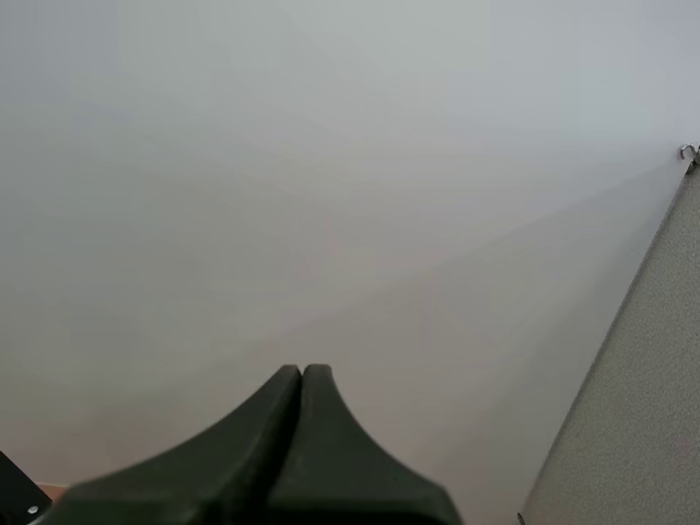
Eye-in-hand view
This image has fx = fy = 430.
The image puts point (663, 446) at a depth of 45.7 centimeters.
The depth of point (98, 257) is 47.9 centimeters.
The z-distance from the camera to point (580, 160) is 45.4 centimeters.
